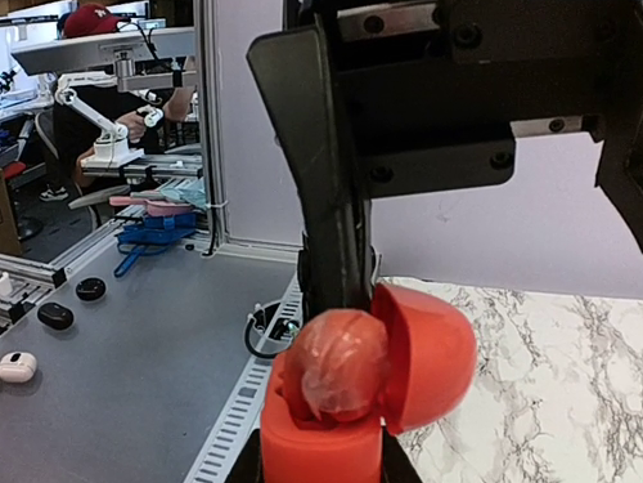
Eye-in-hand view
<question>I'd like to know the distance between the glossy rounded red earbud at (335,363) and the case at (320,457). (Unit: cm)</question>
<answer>1.6</answer>
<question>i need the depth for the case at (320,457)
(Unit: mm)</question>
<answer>63</answer>
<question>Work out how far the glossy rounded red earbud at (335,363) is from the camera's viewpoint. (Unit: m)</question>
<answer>0.072</answer>
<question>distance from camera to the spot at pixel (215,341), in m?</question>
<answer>0.558</answer>
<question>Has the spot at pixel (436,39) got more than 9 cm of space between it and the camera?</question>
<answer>Yes.</answer>
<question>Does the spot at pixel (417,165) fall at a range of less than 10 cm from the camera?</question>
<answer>No.</answer>
